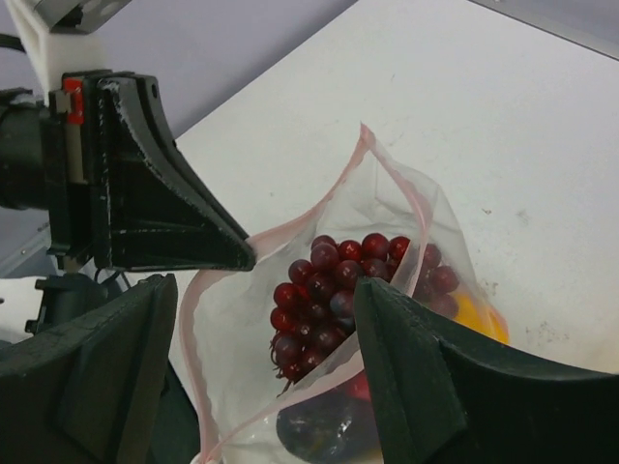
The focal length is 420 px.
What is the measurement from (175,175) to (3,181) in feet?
0.29

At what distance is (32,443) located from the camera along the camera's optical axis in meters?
0.06

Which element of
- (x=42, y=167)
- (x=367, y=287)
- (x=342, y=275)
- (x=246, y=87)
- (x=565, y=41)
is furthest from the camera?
(x=246, y=87)

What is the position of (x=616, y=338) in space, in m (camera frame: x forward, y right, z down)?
(0.429, 0.295, 0.103)

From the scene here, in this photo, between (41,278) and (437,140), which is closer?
(41,278)

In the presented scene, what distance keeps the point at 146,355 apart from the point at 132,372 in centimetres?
1.1

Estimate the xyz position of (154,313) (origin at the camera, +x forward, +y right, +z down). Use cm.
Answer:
(11.9, -4.5, 2.4)

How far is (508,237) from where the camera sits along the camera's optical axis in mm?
502

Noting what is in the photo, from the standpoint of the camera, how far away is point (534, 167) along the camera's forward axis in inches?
21.13

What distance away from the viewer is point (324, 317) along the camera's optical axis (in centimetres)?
30.9

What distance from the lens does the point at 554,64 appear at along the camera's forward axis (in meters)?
0.60

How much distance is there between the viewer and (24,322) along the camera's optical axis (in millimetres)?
399

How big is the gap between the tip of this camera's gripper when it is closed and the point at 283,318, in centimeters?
17.4

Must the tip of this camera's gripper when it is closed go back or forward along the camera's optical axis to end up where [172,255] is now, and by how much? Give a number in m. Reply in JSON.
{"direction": "forward", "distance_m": 0.082}

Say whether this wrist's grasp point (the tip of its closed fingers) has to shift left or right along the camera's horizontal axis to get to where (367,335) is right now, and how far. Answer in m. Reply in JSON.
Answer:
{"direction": "right", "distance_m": 0.034}

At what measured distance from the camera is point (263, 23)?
0.71 m

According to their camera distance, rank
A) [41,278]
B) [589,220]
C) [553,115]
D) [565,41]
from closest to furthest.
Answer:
[41,278] → [589,220] → [553,115] → [565,41]

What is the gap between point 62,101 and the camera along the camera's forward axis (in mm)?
179

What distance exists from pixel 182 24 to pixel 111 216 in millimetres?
519

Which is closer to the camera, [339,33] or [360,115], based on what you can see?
[360,115]

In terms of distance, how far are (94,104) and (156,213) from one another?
0.06 metres

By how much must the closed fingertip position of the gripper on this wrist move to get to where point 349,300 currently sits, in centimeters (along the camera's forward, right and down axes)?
(14.3, 4.3, 2.9)

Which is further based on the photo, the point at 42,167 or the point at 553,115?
the point at 553,115

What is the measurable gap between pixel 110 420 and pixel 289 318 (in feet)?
0.76

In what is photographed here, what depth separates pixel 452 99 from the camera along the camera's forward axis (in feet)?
2.03

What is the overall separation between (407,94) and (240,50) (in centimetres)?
29.4

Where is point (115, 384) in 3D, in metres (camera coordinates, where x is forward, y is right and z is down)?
(0.090, -0.043, 0.034)
